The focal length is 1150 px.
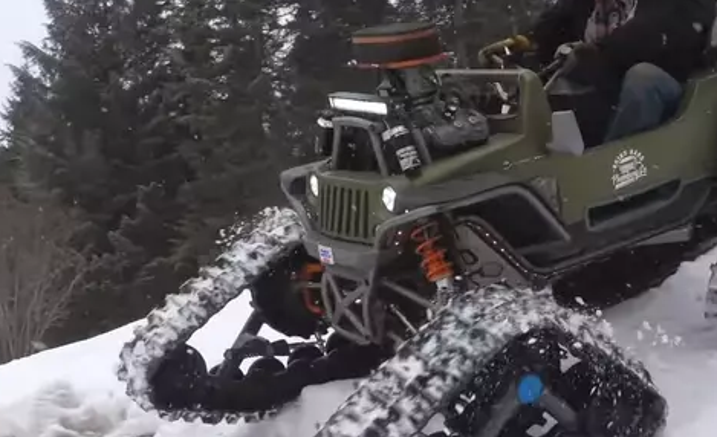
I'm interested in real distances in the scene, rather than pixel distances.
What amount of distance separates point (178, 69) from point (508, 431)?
27254mm

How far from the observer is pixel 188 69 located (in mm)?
29740

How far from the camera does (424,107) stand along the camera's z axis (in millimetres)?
4471

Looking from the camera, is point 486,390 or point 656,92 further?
point 656,92

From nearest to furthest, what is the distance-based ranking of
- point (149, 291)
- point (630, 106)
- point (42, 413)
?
1. point (630, 106)
2. point (42, 413)
3. point (149, 291)

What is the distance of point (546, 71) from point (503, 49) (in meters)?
0.49

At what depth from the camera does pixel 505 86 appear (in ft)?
16.4

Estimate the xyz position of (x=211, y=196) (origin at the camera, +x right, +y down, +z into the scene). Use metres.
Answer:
(-3.44, -0.51, 27.77)

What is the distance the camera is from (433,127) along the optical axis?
442cm

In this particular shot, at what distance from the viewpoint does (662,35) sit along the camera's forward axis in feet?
16.2

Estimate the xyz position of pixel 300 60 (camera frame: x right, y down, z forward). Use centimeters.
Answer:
(-135, -377, 2803)

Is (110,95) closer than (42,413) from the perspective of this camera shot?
No

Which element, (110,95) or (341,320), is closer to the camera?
(341,320)

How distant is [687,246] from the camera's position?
531 cm

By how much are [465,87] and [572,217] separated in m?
0.84

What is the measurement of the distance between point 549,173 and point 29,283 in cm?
2315

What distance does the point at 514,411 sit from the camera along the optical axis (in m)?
4.00

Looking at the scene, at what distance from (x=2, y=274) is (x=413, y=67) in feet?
76.2

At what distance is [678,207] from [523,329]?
1470 millimetres

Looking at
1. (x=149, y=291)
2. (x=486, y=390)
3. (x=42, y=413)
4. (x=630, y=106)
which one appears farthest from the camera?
(x=149, y=291)

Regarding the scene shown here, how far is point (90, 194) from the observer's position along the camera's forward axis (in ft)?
104

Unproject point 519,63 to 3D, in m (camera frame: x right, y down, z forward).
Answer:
(0.82, -0.79, 5.83)

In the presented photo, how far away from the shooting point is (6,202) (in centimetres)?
2836
